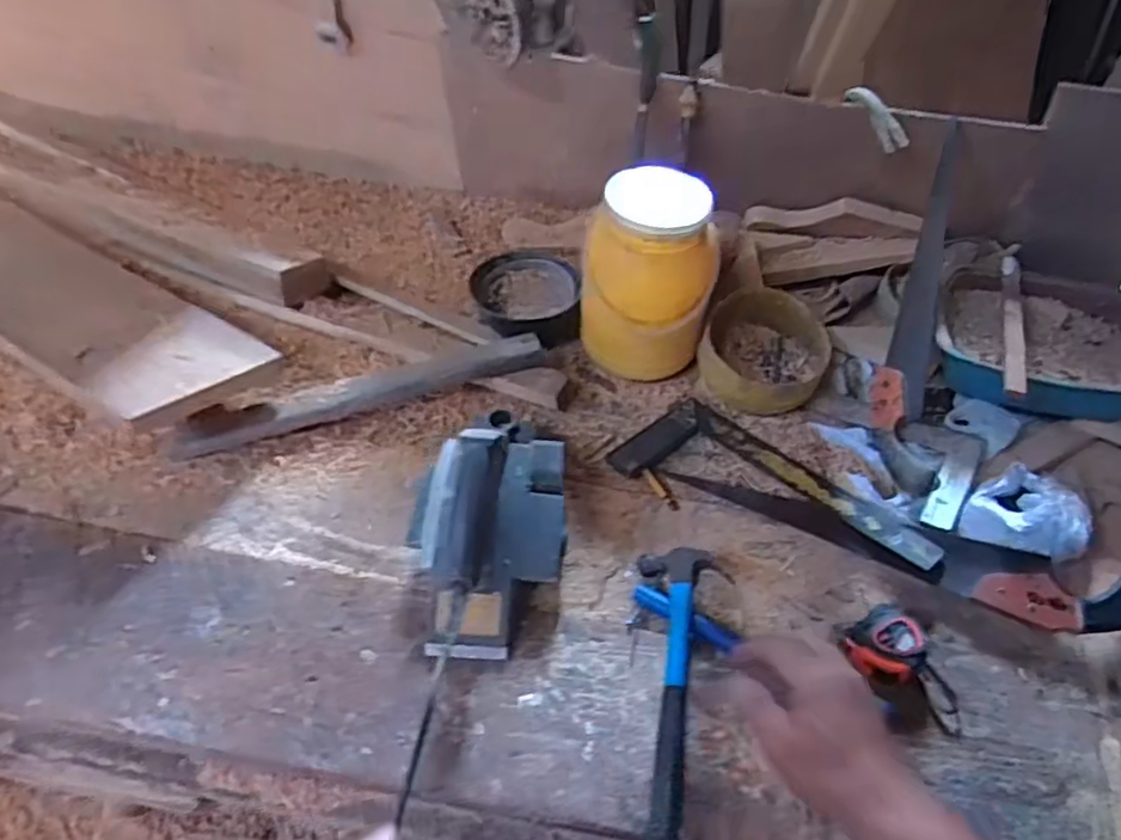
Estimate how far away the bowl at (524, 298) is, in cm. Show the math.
Endpoints: (469, 292), (581, 292)
Real size ~ 14.6 cm
Size in the image = 581 - 469 = 112 px
Focal length ~ 740 px
Depth = focal length * real size / size in the image = 740 * 14.6 / 112 = 96.5 cm
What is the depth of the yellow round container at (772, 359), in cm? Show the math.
Endpoints: (697, 350), (832, 350)
Real size ~ 17.3 cm
Size in the image = 832 - 697 = 135 px
Depth = focal length * real size / size in the image = 740 * 17.3 / 135 = 94.8 cm
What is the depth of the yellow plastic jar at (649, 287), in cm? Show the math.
Endpoints: (672, 167), (623, 378)
Real size ~ 26.0 cm
Size in the image = sqrt((672 - 623)**2 + (378 - 167)**2) = 217 px
Depth = focal length * real size / size in the image = 740 * 26.0 / 217 = 88.7 cm
